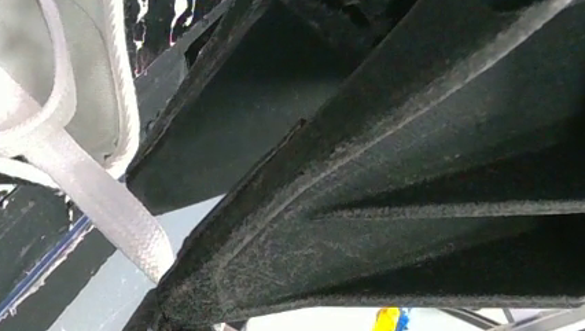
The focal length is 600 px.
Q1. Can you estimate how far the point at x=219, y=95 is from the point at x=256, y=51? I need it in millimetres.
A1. around 12 millimetres

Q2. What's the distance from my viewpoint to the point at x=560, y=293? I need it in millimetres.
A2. around 111 millimetres

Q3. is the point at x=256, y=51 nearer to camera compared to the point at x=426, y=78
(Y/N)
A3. N

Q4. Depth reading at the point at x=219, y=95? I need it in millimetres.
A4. around 125 millimetres

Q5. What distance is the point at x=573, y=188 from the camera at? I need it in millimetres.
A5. around 99 millimetres

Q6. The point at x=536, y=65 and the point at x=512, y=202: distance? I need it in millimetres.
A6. around 21 millimetres

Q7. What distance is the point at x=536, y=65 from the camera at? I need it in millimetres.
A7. around 91 millimetres

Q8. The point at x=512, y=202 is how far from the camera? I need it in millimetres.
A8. around 99 millimetres

